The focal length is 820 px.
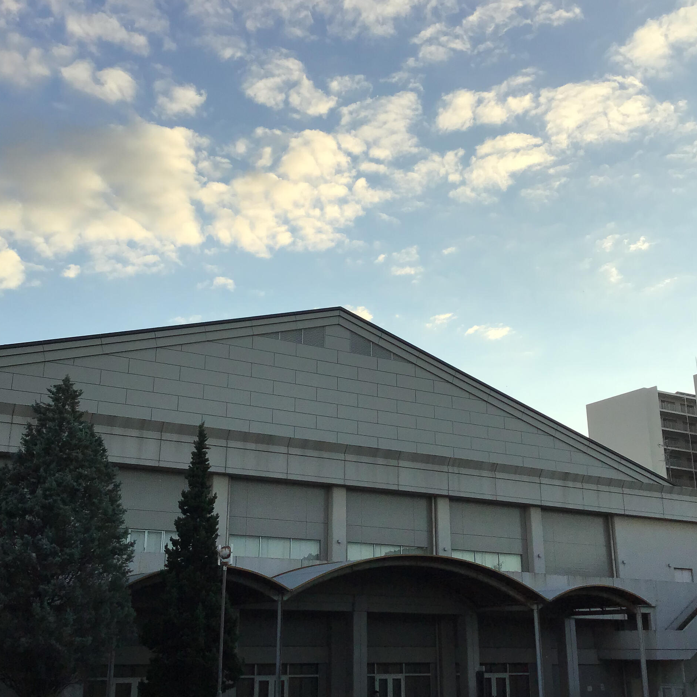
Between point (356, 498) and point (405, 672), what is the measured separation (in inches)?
328

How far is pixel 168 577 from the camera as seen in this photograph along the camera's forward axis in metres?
27.2

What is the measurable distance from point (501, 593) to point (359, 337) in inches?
568

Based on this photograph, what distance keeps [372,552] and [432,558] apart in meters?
5.99

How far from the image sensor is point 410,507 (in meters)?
39.6

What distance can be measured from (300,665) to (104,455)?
1369cm

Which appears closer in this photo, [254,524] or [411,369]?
[254,524]

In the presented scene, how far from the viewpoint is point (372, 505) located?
3871cm

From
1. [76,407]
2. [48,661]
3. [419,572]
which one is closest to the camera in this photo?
[48,661]

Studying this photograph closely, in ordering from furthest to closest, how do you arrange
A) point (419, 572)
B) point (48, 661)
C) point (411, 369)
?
point (411, 369), point (419, 572), point (48, 661)

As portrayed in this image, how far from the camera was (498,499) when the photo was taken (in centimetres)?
4122

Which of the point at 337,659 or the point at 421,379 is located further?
the point at 421,379

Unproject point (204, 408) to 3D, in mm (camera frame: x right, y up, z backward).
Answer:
(-6366, -2666, -36269)

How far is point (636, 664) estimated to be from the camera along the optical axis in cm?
4260

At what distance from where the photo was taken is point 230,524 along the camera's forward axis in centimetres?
3494

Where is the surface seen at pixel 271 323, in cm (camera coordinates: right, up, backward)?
(-368, 121, -3916)

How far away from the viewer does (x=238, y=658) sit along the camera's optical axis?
2706cm

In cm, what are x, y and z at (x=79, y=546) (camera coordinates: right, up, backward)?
(-845, -622, -2578)

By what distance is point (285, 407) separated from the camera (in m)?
38.1

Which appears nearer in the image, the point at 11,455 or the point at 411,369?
the point at 11,455

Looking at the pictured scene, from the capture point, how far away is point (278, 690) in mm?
27281

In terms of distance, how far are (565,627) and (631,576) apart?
20.9ft

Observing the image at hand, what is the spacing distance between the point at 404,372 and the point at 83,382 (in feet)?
53.0
